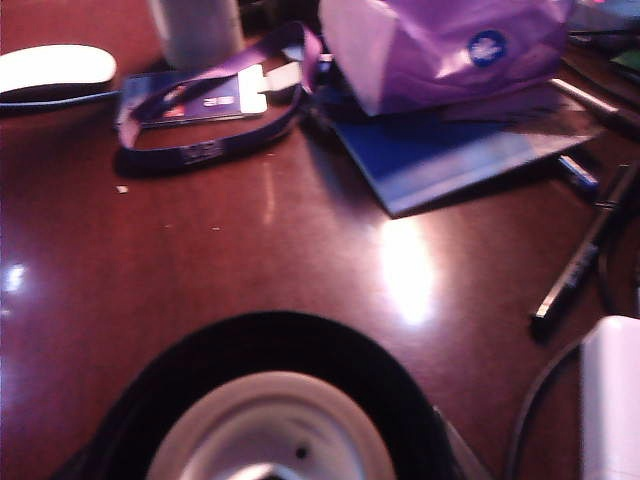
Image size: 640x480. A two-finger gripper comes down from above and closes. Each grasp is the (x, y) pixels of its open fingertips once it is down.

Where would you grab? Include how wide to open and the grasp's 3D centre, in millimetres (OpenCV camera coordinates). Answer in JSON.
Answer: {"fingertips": [[259, 121], [282, 139]], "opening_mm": 25, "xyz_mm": [-37, -72, 304]}

